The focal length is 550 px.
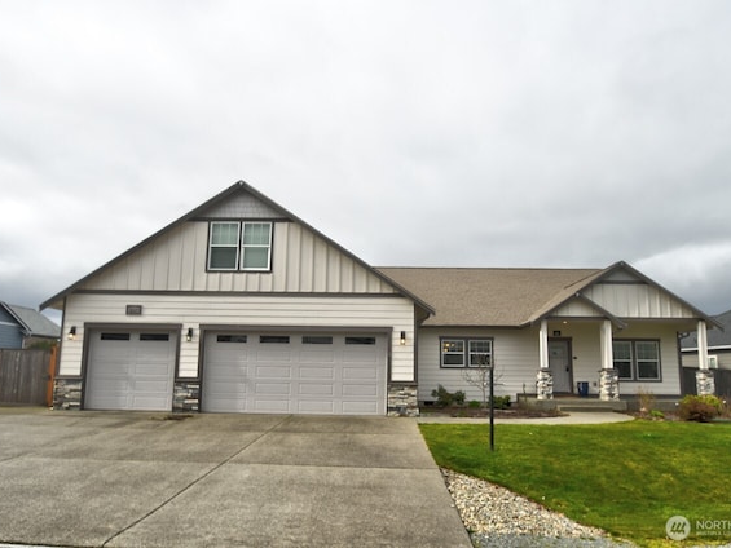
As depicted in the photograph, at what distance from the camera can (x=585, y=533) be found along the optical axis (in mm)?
6452

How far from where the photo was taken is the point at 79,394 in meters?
15.8

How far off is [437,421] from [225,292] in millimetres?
7130

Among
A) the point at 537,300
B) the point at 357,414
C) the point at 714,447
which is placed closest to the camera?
the point at 714,447

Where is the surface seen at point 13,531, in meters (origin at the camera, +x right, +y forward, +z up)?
(-3.78, 5.92, -2.77)

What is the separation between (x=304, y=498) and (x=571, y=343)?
16036mm

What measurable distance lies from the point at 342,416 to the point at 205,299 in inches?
209

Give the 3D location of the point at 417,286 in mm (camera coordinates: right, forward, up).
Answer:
(2250, 23702, -538)

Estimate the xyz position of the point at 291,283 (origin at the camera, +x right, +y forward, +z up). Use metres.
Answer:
(-2.18, 16.16, -0.29)

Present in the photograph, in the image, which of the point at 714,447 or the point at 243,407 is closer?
the point at 714,447

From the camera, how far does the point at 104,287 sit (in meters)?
16.3

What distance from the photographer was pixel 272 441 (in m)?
11.1

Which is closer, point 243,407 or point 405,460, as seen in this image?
point 405,460

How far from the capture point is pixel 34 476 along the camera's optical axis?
8233 mm

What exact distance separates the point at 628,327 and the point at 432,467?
1409 centimetres

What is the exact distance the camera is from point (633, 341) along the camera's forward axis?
68.6 ft

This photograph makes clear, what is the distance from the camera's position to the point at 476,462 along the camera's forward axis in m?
9.45

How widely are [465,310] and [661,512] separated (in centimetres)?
1384

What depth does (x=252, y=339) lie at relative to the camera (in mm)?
16084

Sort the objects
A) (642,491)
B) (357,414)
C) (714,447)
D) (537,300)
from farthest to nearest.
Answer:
1. (537,300)
2. (357,414)
3. (714,447)
4. (642,491)

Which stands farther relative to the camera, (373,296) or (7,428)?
(373,296)

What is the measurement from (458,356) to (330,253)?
7.11m

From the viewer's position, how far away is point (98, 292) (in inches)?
641
